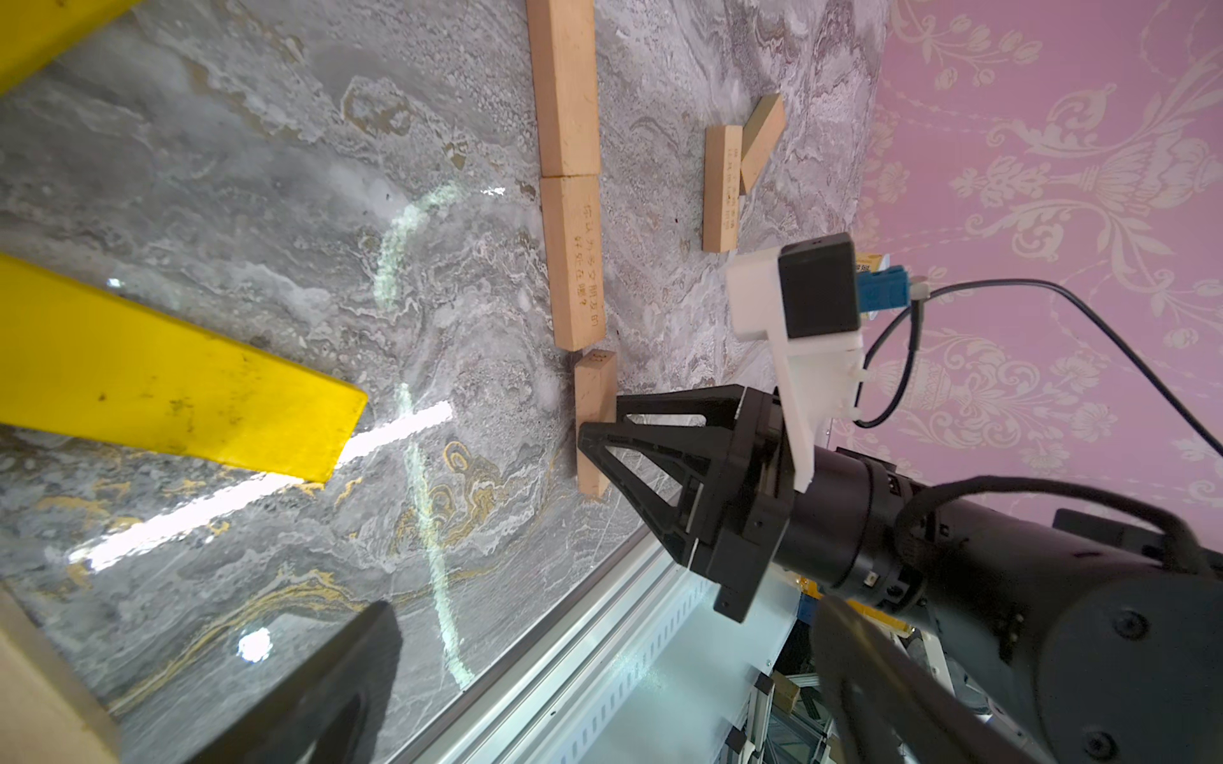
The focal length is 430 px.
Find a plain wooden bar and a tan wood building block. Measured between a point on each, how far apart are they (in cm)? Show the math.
Plain wooden bar: pixel (567, 195), depth ≈ 18.7 cm
Tan wood building block: pixel (554, 115), depth ≈ 17.6 cm
Gap in the image plane ≈ 2.7 cm
Depth gap = 18.7 − 17.6 = 1.1 cm
Distance = √(gap in the image plane² + depth gap²) = √(2.7² + 1.1²) = 2.9 cm
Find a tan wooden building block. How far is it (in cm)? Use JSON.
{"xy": [723, 136], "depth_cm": 27.5}
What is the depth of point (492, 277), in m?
0.184
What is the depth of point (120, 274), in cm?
10.5
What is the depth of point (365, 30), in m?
0.132
